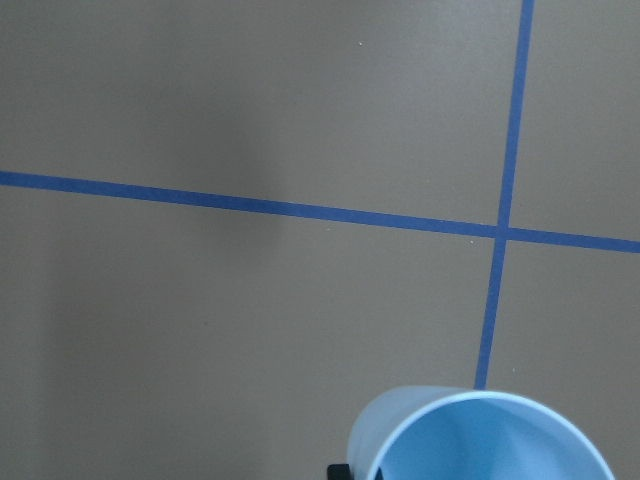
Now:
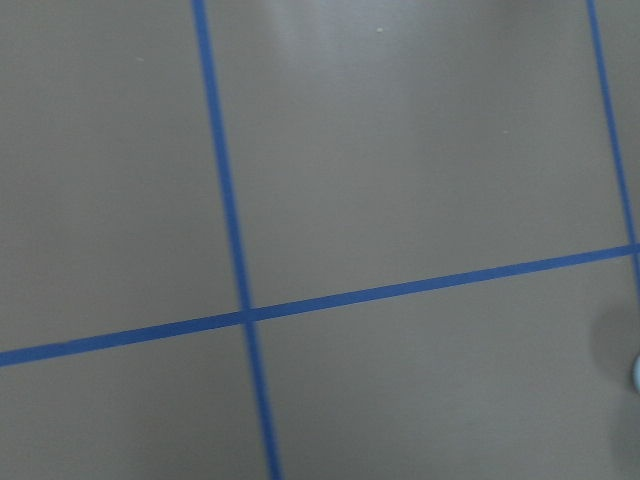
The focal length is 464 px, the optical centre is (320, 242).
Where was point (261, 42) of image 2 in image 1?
out of view
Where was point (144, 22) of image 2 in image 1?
out of view
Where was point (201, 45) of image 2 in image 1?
out of view
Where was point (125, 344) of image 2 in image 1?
out of view
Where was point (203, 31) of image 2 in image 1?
out of view
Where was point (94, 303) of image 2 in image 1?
out of view
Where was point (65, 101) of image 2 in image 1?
out of view
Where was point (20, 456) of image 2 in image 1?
out of view
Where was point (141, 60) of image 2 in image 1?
out of view
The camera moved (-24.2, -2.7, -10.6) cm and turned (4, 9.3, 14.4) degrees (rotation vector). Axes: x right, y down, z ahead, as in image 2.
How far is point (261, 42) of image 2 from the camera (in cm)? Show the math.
Same point in image 1: out of view, so can't triangulate
Depth by eye ≈ 38.5 cm
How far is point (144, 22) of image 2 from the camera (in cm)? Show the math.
Same point in image 1: out of view, so can't triangulate
Depth by eye ≈ 36.0 cm
